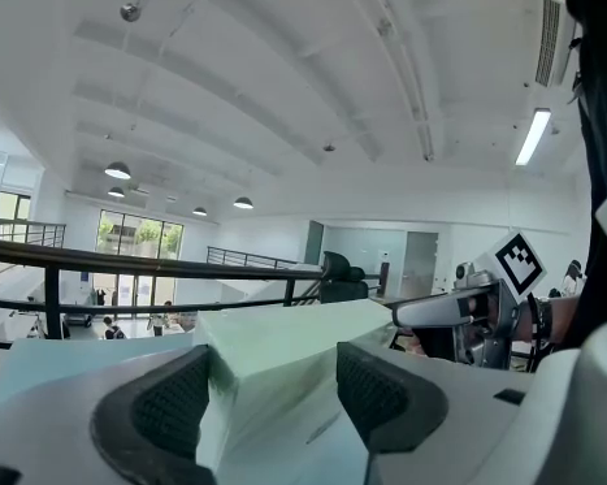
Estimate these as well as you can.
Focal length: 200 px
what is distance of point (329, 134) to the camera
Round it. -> 4.08 meters from the camera.
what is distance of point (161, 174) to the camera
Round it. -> 5.64 meters from the camera.
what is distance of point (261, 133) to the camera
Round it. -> 4.17 meters from the camera.
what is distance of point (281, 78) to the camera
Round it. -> 2.62 meters from the camera.
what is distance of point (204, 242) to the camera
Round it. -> 7.51 meters from the camera.
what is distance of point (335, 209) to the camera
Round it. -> 5.07 meters from the camera.
